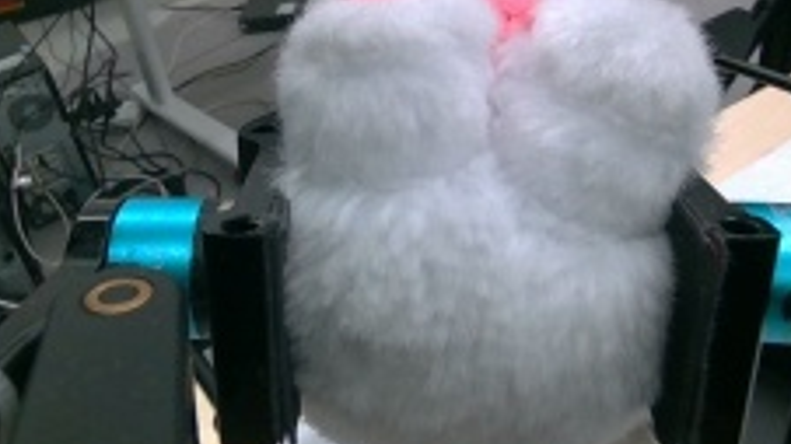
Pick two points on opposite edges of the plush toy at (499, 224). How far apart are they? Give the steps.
Physical span ≈ 4.3 cm
Opposite edges: (277, 177), (670, 261)
Apparent span = √((670 − 277)² + (261 − 177)²) = 402 px
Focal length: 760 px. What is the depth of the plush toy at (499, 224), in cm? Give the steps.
Depth = focal length × physical span ÷ apparent span = 760 × 4.3 ÷ 402 = 8.1 cm
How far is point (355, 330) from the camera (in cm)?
7.6
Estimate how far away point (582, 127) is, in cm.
7.7
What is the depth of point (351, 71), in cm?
7.8
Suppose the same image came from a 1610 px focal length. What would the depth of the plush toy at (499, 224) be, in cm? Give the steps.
Depth = focal length × physical span ÷ apparent span = 1610 × 4.3 ÷ 402 = 17.2 cm
